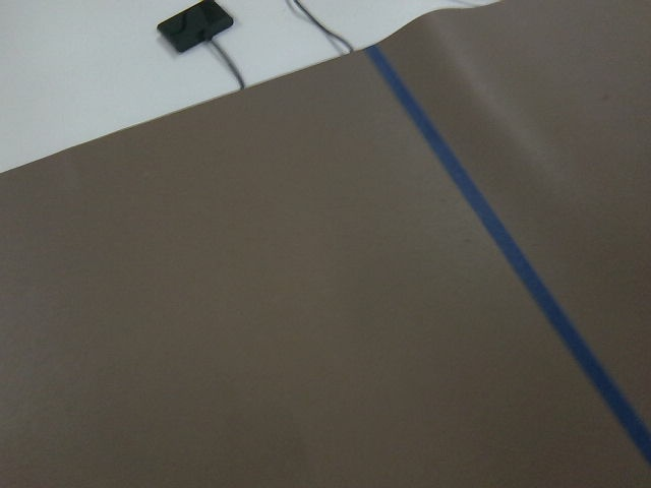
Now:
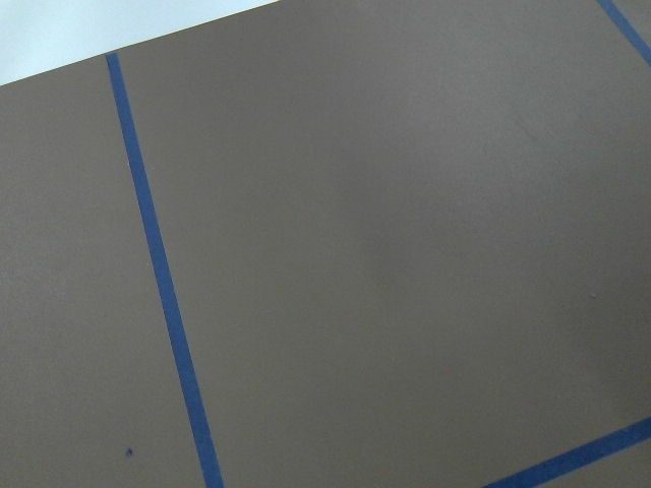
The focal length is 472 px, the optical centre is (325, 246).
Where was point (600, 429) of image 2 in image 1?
out of view
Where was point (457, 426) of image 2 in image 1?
out of view
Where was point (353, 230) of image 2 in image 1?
out of view
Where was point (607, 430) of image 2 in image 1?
out of view
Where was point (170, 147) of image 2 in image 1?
out of view
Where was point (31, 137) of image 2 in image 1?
out of view
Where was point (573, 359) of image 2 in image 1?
out of view
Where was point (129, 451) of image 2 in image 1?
out of view
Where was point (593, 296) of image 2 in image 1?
out of view
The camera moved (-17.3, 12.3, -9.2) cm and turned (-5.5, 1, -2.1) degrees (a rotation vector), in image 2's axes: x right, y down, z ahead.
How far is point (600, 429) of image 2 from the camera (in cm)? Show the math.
Same point in image 1: out of view, so can't triangulate
Depth by eye ≈ 27.9 cm
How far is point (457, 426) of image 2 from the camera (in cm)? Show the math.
Same point in image 1: out of view, so can't triangulate
Depth by eye ≈ 28.3 cm
